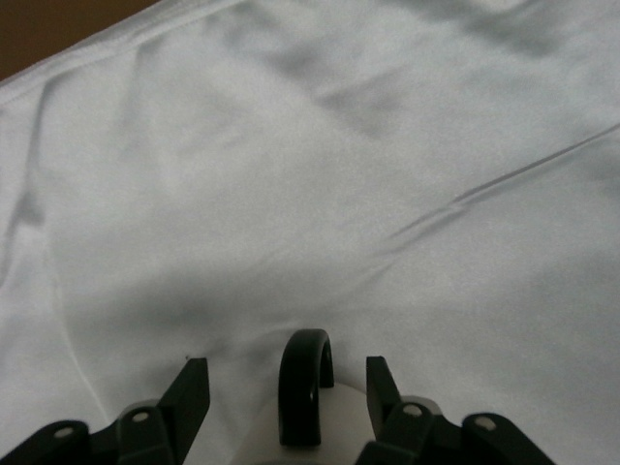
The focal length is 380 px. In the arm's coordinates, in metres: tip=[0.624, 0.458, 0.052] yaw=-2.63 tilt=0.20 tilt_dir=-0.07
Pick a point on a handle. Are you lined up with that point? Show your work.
Handle: pixel (305, 383)
Spot straight below the gripper: (287, 370)
Offset right in the image: about 0.012 m
Offset up in the image: about 0.003 m
Image right, in the arm's axes = (cos(yaw), sin(yaw)) = (cos(-2.63), sin(-2.63)) = (-0.872, -0.490)
Image up, in the arm's axes = (-sin(yaw), cos(yaw)) = (0.490, -0.872)
Move = offset right * image right + offset up * image up = 0.012 * (-0.872, -0.490) + 0.003 * (0.490, -0.872) = (-0.009, -0.008) m
Goal = tip + move = (0.624, 0.458) + (-0.009, -0.008) = (0.615, 0.450) m
Distance to move = sqrt((-0.009)^2 + (-0.008)^2) = 0.012 m
Lined up (within 0.02 m)? 0.012 < 0.02, so yes
